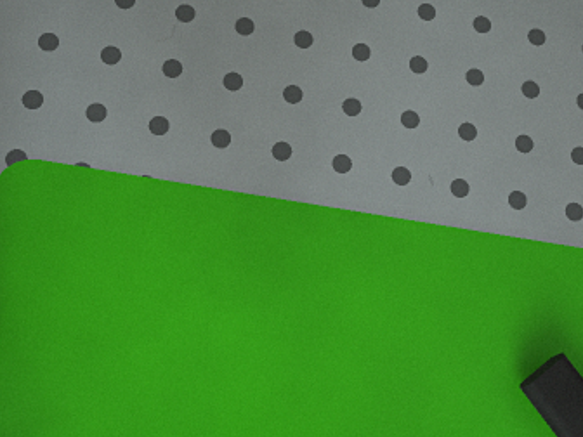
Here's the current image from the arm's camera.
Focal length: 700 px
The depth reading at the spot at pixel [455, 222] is 0.21 m.
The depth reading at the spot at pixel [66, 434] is 0.19 m.
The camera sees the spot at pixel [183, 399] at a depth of 0.19 m.
